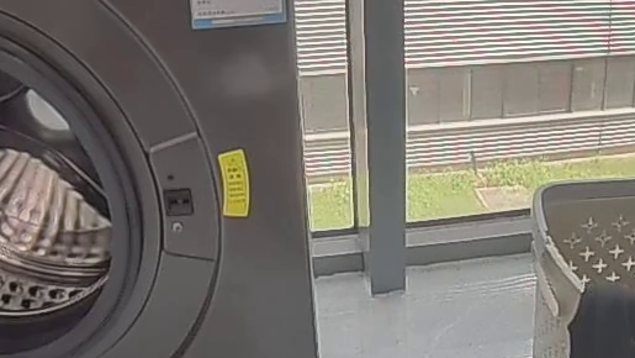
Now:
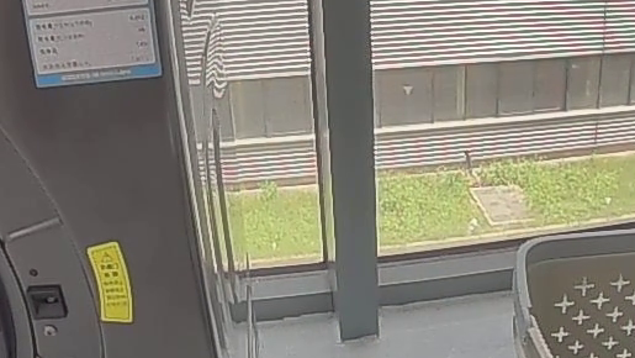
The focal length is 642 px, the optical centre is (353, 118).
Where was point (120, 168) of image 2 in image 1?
[249, 92]
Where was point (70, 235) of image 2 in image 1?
[206, 145]
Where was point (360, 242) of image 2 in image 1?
[391, 209]
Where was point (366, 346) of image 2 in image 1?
[394, 299]
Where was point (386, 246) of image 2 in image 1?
[410, 214]
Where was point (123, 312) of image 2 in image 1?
[242, 208]
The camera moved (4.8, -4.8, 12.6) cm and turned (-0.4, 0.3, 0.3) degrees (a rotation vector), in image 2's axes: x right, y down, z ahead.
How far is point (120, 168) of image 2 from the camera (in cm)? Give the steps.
Match in image 1: (249, 92)
Lens distortion: too large to triangulate
Depth ≈ 33.3 cm
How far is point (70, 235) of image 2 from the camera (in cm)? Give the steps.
Match in image 1: (206, 145)
Lens distortion: too large to triangulate
Depth ≈ 34.2 cm
